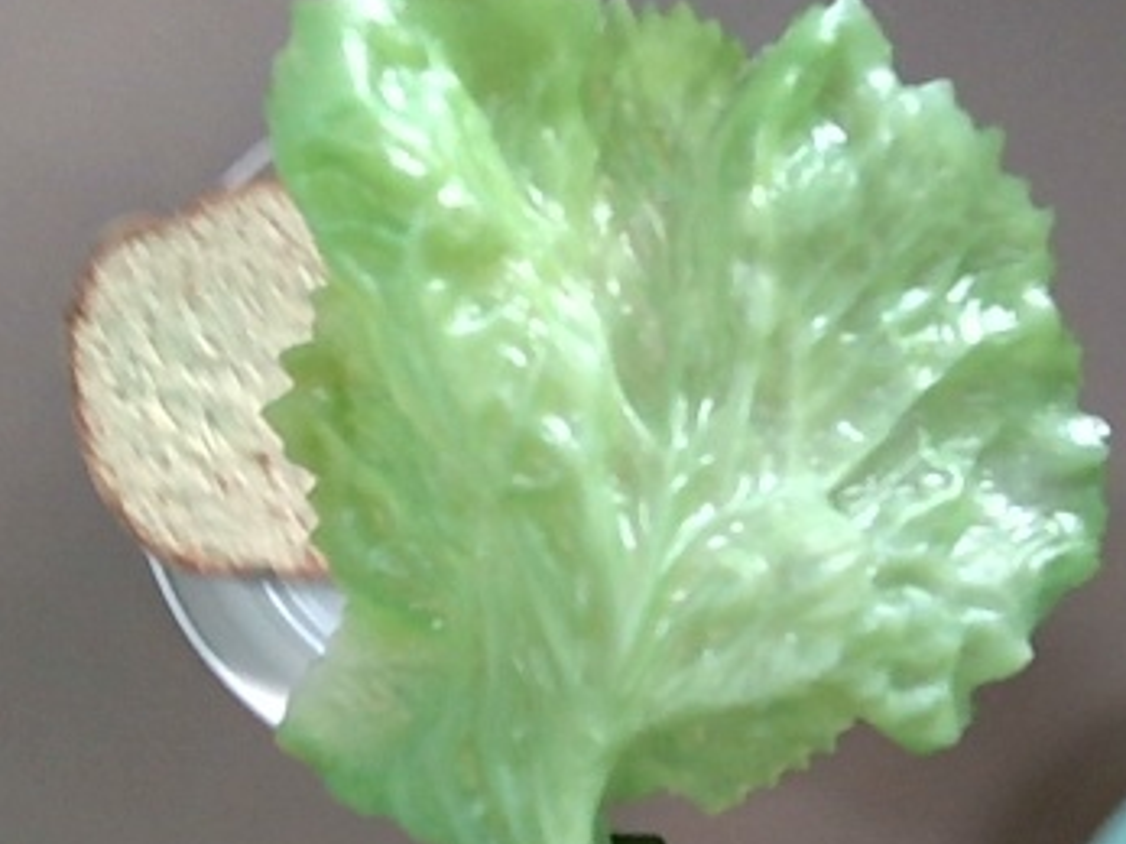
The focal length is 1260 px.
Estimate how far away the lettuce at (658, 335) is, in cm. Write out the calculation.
Physical size ≈ 10.1 cm
Endpoints: (285, 742), (895, 78)
Size in pixels = √((895 − 285)² + (742 − 78)²) = 902 px
Depth = focal length × physical size / size in pixels = 1260 × 10.1 / 902 = 14.1 cm
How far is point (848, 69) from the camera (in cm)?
13.7
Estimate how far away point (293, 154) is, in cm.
13.1
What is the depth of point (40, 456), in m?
0.39
